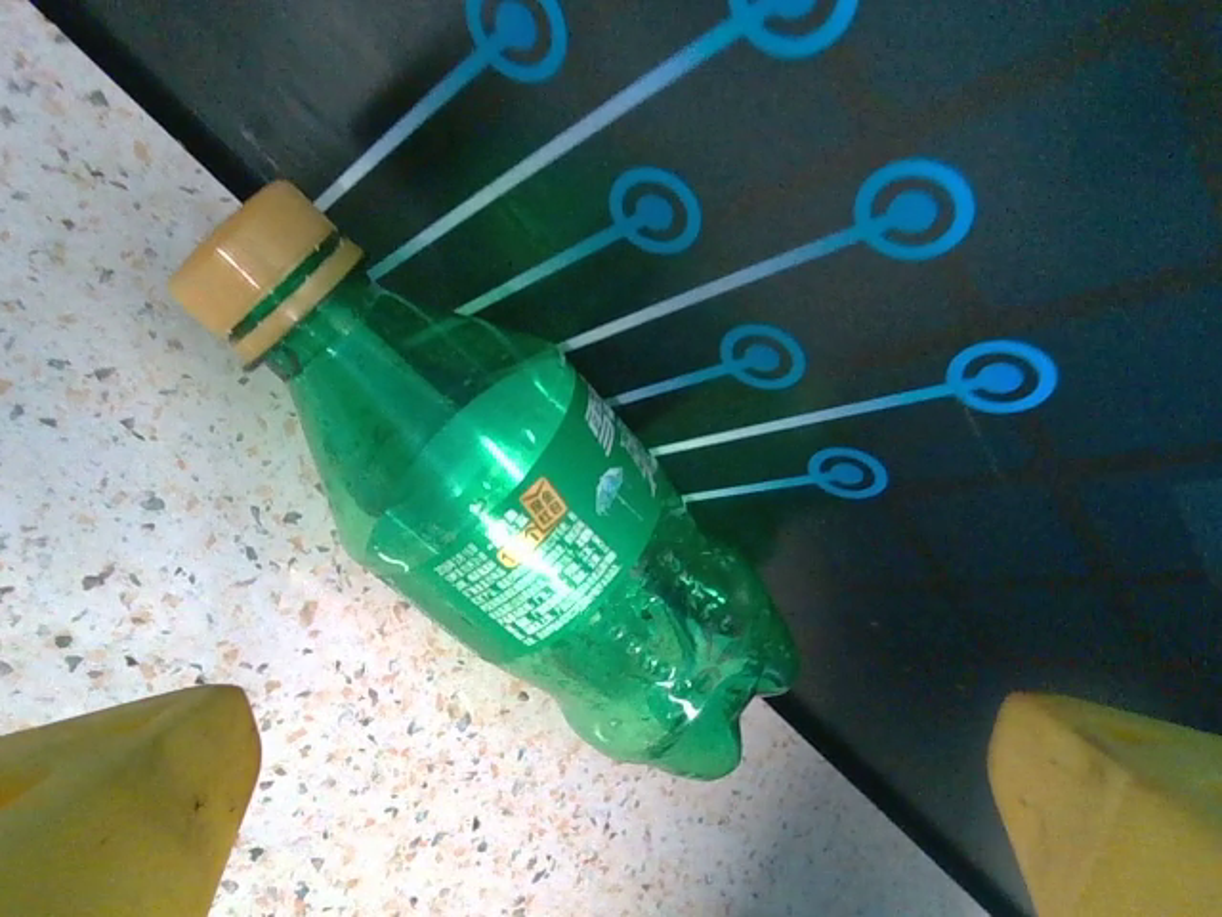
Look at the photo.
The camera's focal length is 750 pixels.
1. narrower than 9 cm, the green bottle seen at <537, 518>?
yes
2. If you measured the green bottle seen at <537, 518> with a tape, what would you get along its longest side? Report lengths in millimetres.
153 mm
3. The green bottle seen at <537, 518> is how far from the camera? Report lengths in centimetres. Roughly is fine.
14 cm
